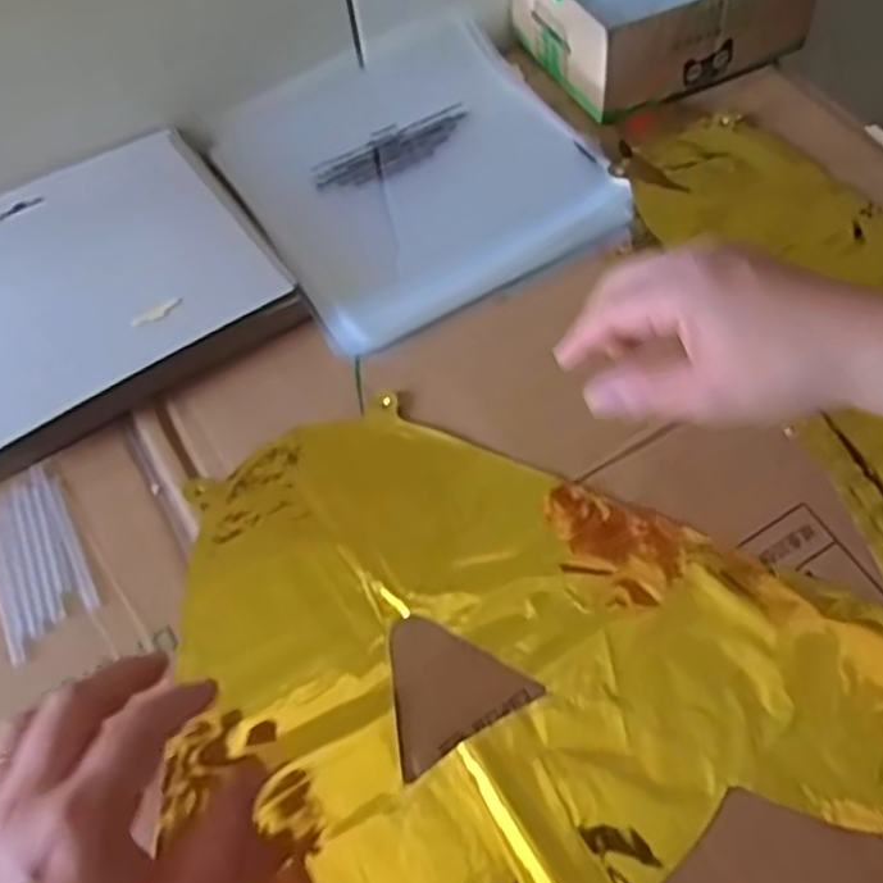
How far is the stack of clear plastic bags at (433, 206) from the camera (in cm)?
55.4
